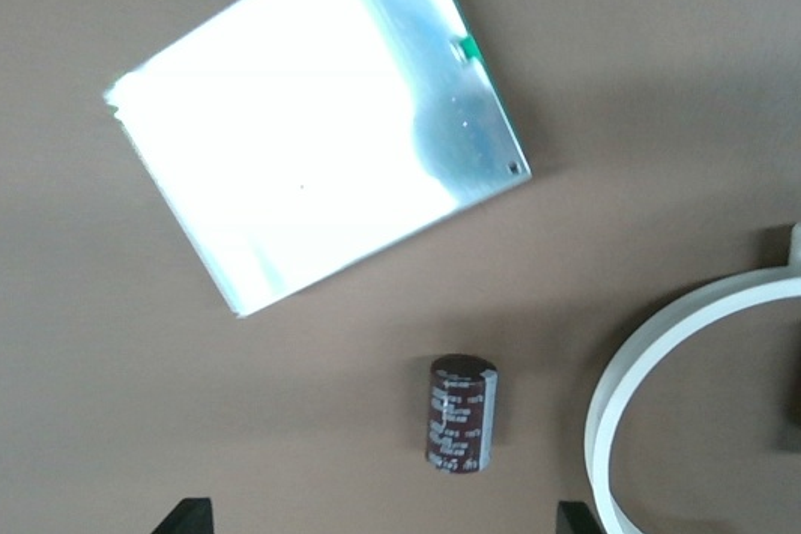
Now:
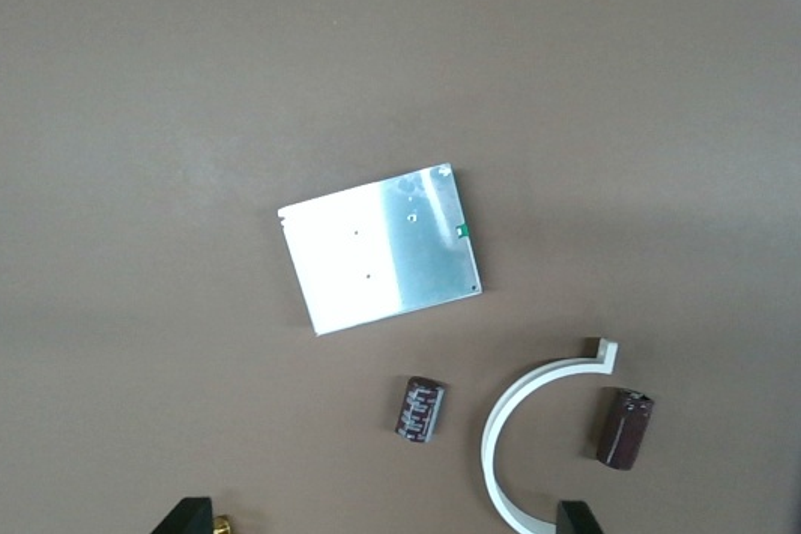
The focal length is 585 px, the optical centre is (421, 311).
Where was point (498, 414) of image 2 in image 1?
[609, 397]
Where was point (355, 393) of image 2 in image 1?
[351, 397]
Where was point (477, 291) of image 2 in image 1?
[521, 173]
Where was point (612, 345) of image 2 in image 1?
out of view
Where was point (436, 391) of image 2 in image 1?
[482, 381]
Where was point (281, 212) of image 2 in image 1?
[112, 96]
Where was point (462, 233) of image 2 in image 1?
[466, 56]
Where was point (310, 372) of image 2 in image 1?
[270, 374]
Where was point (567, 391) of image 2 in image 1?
[740, 338]
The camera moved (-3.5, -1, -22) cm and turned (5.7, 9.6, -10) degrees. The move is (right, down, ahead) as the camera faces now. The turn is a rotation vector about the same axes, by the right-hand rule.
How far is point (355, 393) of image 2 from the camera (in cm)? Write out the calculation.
Match in image 1: (351, 397)
Lens distortion: small
With the camera's turn undone = (351, 397) rotated by (-5.7, -9.6, 10) degrees = (226, 439)
Disparity in x = 226 - 355 = -129 px
Pixels from centre = 226 - 421 = -195 px
Depth = (focal length · move right - pixels from centre · move ahead) / disparity = (585 · (-3.5) - (-195) · (-22)) / (-129) = (-2047.5 - 4290) / (-129) = -6337.5 / (-129) = 49.1 cm
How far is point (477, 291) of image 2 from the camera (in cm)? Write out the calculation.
Match in image 1: (521, 173)
Lens distortion: small
With the camera's turn undone = (521, 173) rotated by (-5.7, -9.6, 10) degrees = (438, 245)
Disparity in y = 245 - 291 = -46 px
Pixels from centre = 245 - 311 = -66 px
Depth = (focal length · move down - pixels from centre · move ahead) / disparity = (585 · (-1) - (-66) · (-22)) / (-46) = (-585 - 1452) / (-46) = -2037 / (-46) = 44.3 cm
